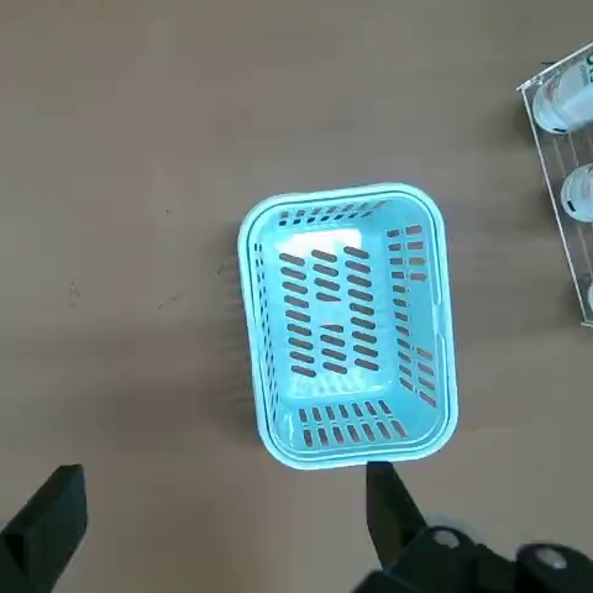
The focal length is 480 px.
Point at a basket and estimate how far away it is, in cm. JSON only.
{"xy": [347, 198], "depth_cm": 45.9}
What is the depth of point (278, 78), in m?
0.60
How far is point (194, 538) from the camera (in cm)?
64.4
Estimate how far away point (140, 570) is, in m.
0.65
